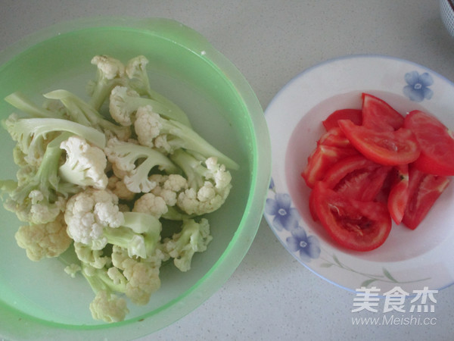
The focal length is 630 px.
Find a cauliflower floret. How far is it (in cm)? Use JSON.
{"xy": [131, 161], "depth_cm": 50.6}
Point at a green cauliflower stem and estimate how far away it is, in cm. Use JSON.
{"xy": [174, 136], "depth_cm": 52.9}
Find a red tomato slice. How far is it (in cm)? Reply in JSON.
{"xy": [382, 143], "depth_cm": 56.4}
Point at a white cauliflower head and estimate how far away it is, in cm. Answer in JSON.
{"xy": [92, 216], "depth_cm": 48.1}
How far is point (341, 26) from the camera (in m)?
0.64
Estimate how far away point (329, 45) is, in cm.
63.1
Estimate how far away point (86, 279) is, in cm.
51.4
